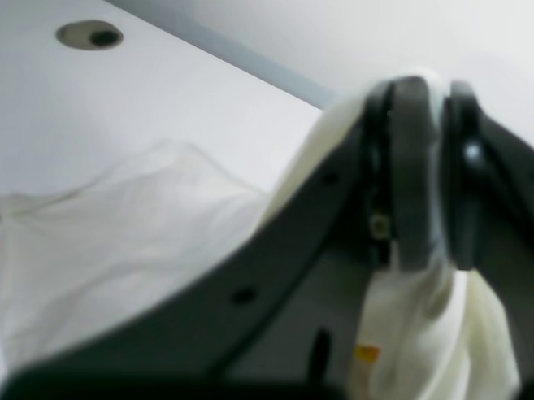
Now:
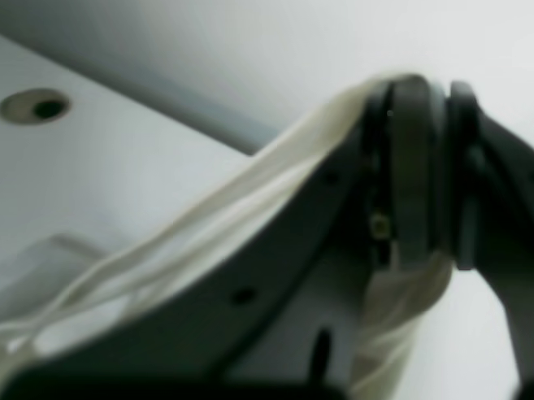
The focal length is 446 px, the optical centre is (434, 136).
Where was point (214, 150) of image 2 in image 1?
[257, 86]
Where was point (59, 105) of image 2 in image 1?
[113, 35]
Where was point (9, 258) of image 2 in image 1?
[77, 162]
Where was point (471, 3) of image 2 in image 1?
out of view
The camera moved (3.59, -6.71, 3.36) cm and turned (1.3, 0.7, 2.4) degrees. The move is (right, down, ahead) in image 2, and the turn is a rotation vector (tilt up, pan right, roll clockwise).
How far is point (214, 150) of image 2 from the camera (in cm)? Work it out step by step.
Same point in image 1: (257, 86)
Lens distortion: small
With the camera's turn undone = (257, 86) rotated by (-1.3, -0.7, -2.4) degrees = (249, 104)
Shift in y = 104 - 150 = -46 px
Pixels from centre = 104 - 136 = -32 px
Depth = (focal length * move down - pixels from centre * move ahead) / shift = (446 * (-6.71) - (-32) * 3.36) / (-46) = (-2992.66 - (-107.52)) / (-46) = -2885.14 / (-46) = 62.7 cm
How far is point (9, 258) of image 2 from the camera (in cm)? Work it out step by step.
Same point in image 1: (77, 162)
Lens distortion: too large to triangulate
Depth by eye ~ 44.5 cm
